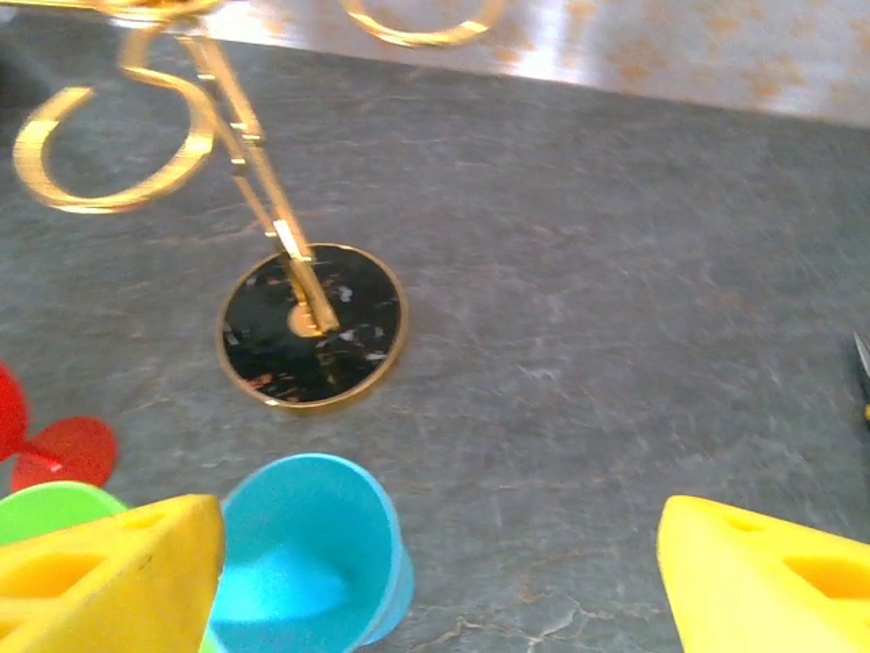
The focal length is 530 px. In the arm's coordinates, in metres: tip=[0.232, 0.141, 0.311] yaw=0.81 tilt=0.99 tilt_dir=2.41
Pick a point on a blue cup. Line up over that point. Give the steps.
Blue cup: pixel (318, 570)
Spot straight below the gripper: (461, 605)
Error right in the image ≈ -0.082 m
Error up in the image ≈ 0.015 m
Image right, in the arm's axes = (cos(yaw), sin(yaw)) = (cos(0.81), sin(0.81)) = (0.689, 0.724)
Image up, in the arm's axes = (-sin(yaw), cos(yaw)) = (-0.724, 0.689)
Move = error right × image right + error up × image up = -0.082 × (0.689, 0.724) + 0.015 × (-0.724, 0.689) = (-0.067, -0.049) m
Goal = tip + move = (0.232, 0.141) + (-0.067, -0.049) = (0.165, 0.092) m
Distance to move = √((-0.067)² + (-0.049)²) = 0.083 m
Lined up to begin with (within 0.02 m)? 0.083 ≥ 0.02, so no
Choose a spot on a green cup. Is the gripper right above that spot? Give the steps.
Green cup: pixel (44, 509)
Spot straight below the gripper: (461, 605)
Error right in the image ≈ -0.189 m
Error up in the image ≈ 0.032 m
Image right, in the arm's axes = (cos(yaw), sin(yaw)) = (cos(0.81), sin(0.81)) = (0.689, 0.724)
Image up, in the arm's axes = (-sin(yaw), cos(yaw)) = (-0.724, 0.689)
Move = error right × image right + error up × image up = -0.189 × (0.689, 0.724) + 0.032 × (-0.724, 0.689) = (-0.153, -0.115) m
Goal = tip + move = (0.232, 0.141) + (-0.153, -0.115) = (0.079, 0.026) m
Distance to move = √((-0.153)² + (-0.115)²) = 0.191 m
Lined up (within 0.02 m)? 0.191 ≥ 0.02, so no
